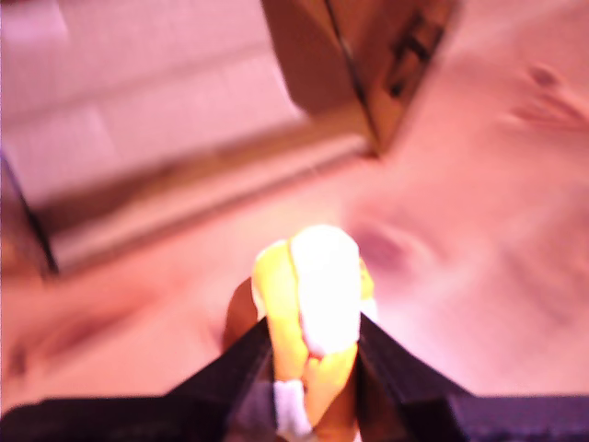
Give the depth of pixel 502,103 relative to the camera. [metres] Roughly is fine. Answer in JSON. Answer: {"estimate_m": 0.21}
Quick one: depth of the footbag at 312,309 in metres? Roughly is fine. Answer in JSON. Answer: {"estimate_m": 0.09}
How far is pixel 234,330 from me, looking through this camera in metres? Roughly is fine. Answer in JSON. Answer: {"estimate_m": 0.15}
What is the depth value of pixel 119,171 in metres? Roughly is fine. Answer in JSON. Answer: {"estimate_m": 0.16}
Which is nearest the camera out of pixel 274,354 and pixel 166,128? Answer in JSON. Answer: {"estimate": "pixel 274,354"}
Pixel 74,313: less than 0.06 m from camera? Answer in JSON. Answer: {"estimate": false}
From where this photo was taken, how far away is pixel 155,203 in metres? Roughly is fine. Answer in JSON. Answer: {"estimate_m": 0.16}
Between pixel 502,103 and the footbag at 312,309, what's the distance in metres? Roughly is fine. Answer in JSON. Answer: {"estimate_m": 0.18}
